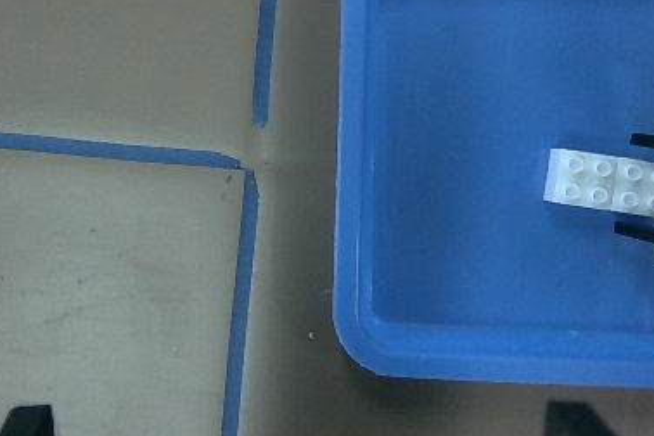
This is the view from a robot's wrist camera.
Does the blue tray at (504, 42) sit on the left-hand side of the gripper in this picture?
No
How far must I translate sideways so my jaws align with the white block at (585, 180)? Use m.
right: 0.187
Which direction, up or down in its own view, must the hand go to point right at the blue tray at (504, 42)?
up
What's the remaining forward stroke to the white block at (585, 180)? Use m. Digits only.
0.313
